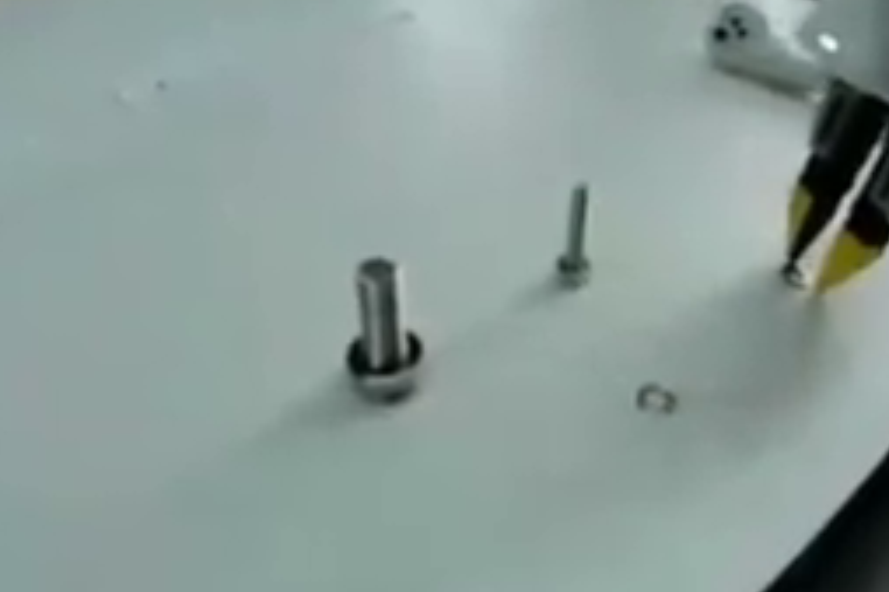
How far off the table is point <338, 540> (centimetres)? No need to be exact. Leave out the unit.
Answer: 0
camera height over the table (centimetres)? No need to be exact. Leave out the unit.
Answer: 27
